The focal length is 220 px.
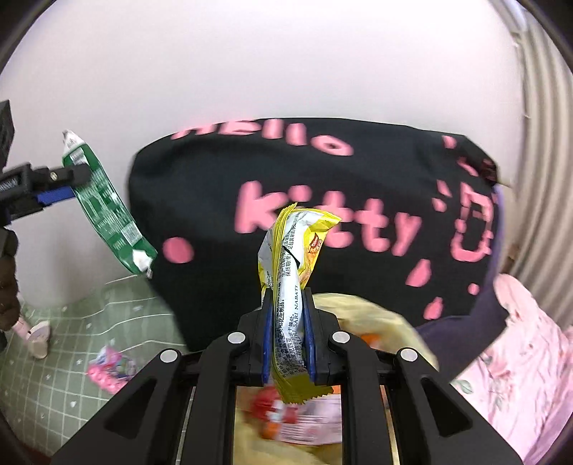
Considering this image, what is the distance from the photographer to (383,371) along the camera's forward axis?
0.201 feet

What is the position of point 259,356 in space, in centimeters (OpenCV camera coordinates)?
(-1.0, 4.1, 7.1)

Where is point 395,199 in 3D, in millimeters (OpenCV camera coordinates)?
(165, -62, 303)

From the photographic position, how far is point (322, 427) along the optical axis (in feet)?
0.567

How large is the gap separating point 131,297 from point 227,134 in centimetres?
34.2

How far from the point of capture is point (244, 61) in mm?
258

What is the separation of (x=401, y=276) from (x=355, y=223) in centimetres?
16.0

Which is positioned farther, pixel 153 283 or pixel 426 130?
pixel 426 130

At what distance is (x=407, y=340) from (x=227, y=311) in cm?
23.5

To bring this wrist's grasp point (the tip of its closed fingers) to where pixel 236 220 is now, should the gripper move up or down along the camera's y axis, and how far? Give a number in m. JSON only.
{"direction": "up", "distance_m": 0.061}

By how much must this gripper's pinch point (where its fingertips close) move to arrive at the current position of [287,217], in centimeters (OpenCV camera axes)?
(-0.1, -5.1, 0.6)

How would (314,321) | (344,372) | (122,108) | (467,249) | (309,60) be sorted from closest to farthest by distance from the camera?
(344,372) < (314,321) < (122,108) < (309,60) < (467,249)

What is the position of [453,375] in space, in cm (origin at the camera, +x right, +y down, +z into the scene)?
(43.8, 35.4, 37.2)

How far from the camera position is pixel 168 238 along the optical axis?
9.92 inches

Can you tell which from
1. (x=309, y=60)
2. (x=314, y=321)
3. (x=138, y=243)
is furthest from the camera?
(x=309, y=60)

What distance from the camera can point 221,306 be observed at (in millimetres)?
283

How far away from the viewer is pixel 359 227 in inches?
11.60

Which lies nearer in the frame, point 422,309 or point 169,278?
point 169,278

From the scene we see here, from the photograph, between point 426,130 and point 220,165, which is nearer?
point 220,165

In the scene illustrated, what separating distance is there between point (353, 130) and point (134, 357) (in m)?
0.545

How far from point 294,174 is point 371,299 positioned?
236 millimetres

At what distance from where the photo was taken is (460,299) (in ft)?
1.656

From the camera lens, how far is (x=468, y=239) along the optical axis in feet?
1.465

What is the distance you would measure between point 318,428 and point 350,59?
563 mm

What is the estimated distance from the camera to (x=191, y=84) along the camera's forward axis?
252mm

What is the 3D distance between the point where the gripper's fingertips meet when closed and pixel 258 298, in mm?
166

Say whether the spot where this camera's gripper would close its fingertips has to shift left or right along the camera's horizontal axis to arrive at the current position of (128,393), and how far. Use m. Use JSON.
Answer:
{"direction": "left", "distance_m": 0.049}
